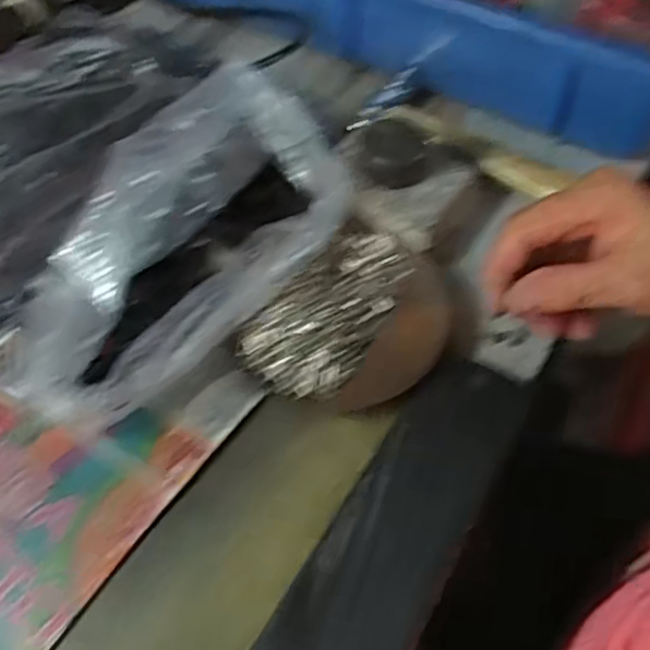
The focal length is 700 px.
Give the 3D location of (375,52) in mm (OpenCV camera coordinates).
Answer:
(35, -194, 498)

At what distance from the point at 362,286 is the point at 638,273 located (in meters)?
0.131

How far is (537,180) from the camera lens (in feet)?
1.372

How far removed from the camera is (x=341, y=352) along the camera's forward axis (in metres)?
0.352

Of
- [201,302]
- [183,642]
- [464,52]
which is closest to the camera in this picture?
[183,642]

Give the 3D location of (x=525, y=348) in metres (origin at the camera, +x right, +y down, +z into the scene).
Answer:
(0.101, 0.012, 0.367)

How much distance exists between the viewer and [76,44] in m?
0.461

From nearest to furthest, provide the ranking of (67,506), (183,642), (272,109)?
(183,642) < (67,506) < (272,109)

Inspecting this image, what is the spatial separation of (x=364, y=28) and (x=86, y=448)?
332 millimetres

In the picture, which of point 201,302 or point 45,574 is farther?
point 201,302

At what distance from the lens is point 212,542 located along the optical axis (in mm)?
310

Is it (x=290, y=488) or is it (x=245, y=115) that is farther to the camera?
(x=245, y=115)

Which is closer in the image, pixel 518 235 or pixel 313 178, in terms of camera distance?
pixel 518 235

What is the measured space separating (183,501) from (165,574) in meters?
0.033

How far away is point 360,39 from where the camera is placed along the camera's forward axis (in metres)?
0.490

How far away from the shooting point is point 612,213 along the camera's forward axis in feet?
1.052

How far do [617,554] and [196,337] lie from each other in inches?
13.48

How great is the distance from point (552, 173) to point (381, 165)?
0.108 m

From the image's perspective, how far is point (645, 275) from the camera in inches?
12.51

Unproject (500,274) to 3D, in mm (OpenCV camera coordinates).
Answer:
(82, -24, 338)

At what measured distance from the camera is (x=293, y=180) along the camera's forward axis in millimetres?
387

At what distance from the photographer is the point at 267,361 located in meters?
0.347

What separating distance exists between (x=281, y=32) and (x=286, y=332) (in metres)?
0.280
